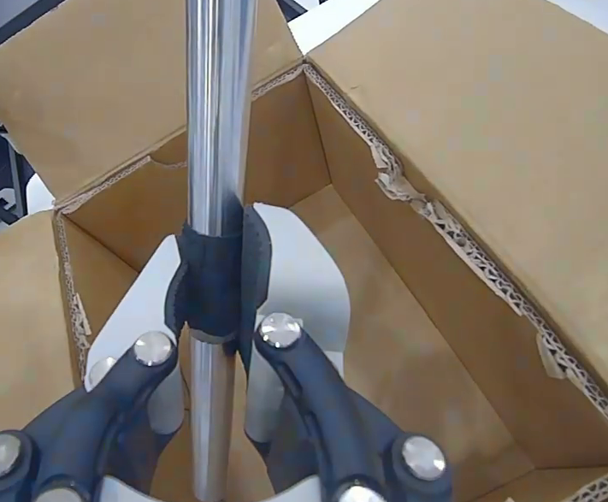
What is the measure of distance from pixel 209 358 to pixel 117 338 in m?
0.047

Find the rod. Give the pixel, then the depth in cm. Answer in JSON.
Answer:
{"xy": [217, 24], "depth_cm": 8.8}

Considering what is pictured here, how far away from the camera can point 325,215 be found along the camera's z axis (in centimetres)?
42.4

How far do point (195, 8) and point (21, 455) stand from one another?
0.094 metres

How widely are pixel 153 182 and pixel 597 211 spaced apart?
291 millimetres

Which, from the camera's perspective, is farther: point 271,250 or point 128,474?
point 271,250

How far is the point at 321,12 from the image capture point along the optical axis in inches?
22.41

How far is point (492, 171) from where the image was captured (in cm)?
23.4

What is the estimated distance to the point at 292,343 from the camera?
8.3 centimetres

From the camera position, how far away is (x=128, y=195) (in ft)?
1.066

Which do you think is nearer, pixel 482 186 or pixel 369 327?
pixel 482 186

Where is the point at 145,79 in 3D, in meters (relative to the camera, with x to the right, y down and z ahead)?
(-0.125, -0.132, 0.301)

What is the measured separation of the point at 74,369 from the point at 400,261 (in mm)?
250

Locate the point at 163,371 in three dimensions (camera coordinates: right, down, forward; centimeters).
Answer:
(-2.8, 2.5, 8.1)

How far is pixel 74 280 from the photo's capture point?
26.9 centimetres

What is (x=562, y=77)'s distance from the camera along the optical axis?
240 mm

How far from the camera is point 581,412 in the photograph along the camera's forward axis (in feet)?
0.704

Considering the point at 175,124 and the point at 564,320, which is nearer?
the point at 564,320
